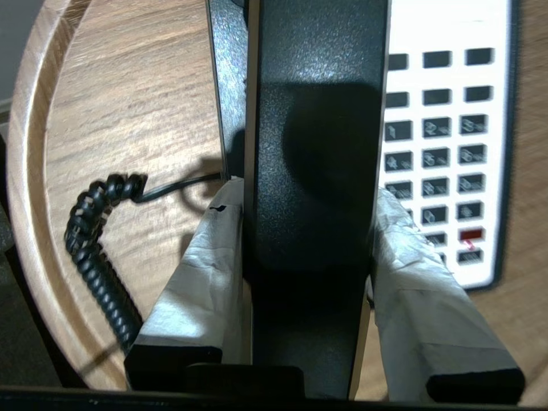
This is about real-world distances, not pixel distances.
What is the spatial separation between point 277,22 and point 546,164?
0.844 ft

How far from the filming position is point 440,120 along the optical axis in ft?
0.656

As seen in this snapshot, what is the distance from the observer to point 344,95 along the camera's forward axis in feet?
0.372

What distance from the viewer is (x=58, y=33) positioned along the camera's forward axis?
8.29 inches

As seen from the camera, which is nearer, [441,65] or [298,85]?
[298,85]

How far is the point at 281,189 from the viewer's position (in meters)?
0.118

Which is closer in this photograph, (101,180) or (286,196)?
(286,196)

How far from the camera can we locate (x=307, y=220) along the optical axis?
120 millimetres

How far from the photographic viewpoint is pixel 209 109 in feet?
0.749

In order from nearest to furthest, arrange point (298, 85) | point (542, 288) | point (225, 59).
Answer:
point (298, 85), point (225, 59), point (542, 288)

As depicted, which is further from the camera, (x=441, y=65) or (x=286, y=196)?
(x=441, y=65)

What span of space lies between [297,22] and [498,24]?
0.481ft

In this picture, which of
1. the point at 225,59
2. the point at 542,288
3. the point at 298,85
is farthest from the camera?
the point at 542,288

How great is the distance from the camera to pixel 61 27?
212 millimetres

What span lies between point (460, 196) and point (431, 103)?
0.055 m

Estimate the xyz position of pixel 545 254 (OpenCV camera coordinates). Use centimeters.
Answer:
(20.2, 3.7, 27.3)

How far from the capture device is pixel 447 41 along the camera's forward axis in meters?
0.193

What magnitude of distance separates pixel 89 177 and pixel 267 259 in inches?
6.09

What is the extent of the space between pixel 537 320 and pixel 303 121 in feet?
0.875

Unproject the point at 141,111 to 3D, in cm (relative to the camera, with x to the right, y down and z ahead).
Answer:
(-8.0, -5.7, 22.4)

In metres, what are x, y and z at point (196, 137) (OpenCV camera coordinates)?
(-0.047, -0.042, 0.229)

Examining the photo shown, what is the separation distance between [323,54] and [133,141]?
152 millimetres

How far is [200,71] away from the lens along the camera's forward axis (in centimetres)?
22.6
